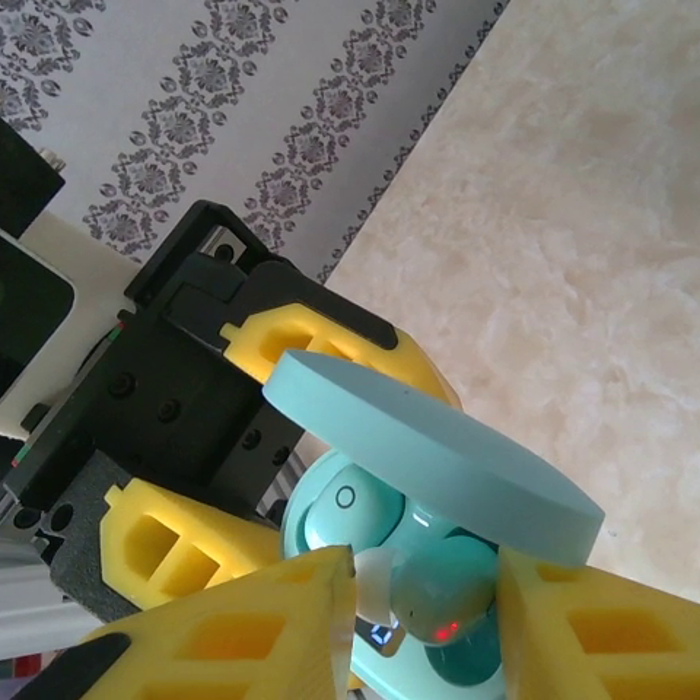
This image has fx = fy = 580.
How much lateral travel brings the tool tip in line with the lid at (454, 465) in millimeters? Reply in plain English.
In the left-right direction, the lid at (454, 465) is displaced from the claw by 4mm to the right.
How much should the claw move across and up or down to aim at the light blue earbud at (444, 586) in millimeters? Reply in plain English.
The lateral and vertical move bringing the gripper in line with the light blue earbud at (444, 586) is 3mm to the right and 2mm down.
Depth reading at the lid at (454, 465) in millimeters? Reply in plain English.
The range from the camera to the lid at (454, 465) is 82mm.
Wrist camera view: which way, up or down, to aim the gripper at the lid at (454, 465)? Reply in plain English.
To line up on the lid at (454, 465), the camera view shows the gripper should go up.
